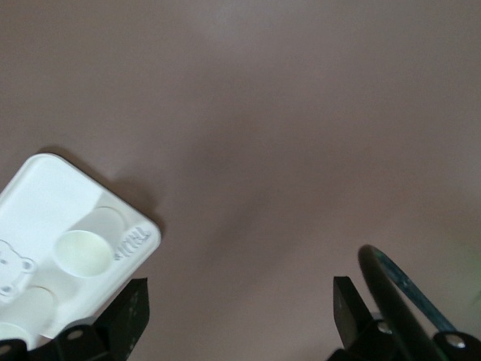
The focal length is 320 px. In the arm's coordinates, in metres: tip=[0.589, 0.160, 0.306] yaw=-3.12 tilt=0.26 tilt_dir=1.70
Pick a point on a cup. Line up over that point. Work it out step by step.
Cup: pixel (85, 247)
Spot straight below the gripper: (244, 131)
Offset right in the picture ≈ -0.220 m
Offset up in the picture ≈ -0.137 m
Picture right, in the arm's axes = (cos(yaw), sin(yaw)) = (cos(-3.12), sin(-3.12)) = (-1.000, -0.022)
Picture up, in the arm's axes = (-sin(yaw), cos(yaw)) = (0.022, -1.000)
Move = offset right × picture right + offset up × picture up = -0.220 × (-1.000, -0.022) + (-0.137) × (0.022, -1.000) = (0.217, 0.142) m
Target = tip + move = (0.589, 0.160) + (0.217, 0.142) = (0.806, 0.302) m
Length of the move = √(0.217² + 0.142²) = 0.259 m
Lined up before moving (within 0.02 m)? 0.259 ≥ 0.02, so no
